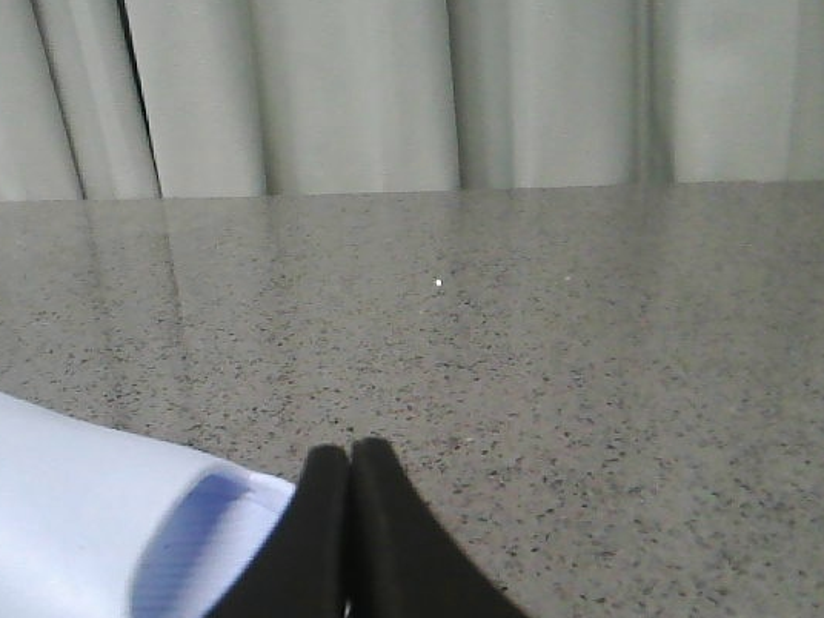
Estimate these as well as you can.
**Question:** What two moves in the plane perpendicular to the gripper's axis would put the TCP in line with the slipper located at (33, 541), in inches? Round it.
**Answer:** 3 left; 2 down

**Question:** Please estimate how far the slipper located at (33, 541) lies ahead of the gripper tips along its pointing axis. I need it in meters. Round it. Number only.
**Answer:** 0.06

